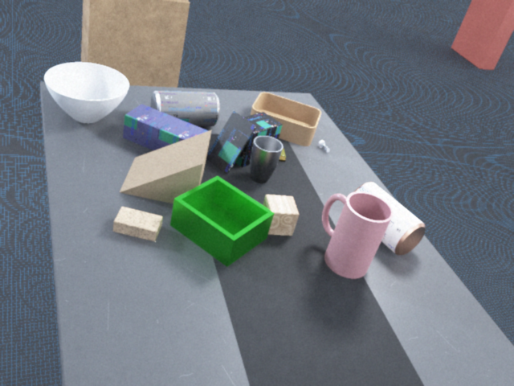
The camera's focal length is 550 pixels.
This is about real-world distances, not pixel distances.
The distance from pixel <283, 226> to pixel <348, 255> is 12 centimetres.
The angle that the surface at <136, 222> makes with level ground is 1 degree.
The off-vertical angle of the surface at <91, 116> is 37 degrees.
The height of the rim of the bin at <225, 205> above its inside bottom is 4 centimetres.
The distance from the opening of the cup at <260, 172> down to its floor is 7 centimetres.
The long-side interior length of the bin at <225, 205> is 10 centimetres.
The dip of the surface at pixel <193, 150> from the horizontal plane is 36 degrees.
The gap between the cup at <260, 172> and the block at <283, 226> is 8 centimetres.
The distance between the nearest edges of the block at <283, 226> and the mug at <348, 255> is 4 centimetres.
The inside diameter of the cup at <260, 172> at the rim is 5 centimetres.
